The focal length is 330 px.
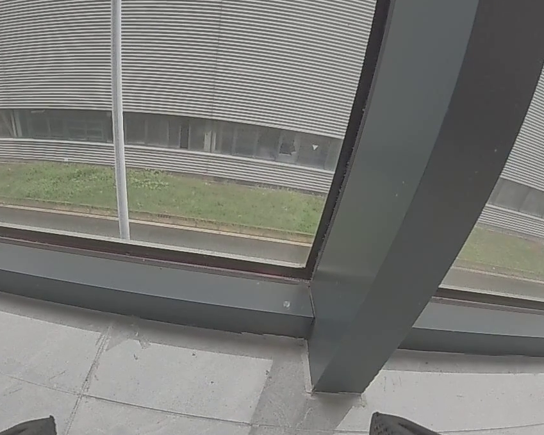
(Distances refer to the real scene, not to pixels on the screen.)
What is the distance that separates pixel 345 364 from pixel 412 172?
0.683ft

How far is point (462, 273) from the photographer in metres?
0.504

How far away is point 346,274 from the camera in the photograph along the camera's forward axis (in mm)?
338

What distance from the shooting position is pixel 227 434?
0.295m

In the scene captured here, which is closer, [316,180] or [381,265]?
[381,265]

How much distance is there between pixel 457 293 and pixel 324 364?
28.9 cm

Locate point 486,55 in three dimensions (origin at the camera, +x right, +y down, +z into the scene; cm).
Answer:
(13.8, -10.3, 18.7)

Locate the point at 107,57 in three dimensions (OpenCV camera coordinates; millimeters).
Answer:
(-176, -184, 326)

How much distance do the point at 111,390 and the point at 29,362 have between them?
11.0cm

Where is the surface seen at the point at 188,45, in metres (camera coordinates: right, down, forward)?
(-0.083, -0.186, 0.330)

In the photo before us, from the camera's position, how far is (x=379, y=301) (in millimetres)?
288

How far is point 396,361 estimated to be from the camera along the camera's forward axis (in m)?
0.425

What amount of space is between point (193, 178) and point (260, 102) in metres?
0.123

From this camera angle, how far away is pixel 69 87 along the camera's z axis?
1.102 ft

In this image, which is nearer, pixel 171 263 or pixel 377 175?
pixel 377 175

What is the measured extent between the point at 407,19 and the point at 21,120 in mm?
444

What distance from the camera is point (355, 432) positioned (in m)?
0.325

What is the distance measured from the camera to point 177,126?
14.65 inches

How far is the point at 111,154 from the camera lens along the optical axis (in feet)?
1.254

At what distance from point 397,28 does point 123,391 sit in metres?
0.453
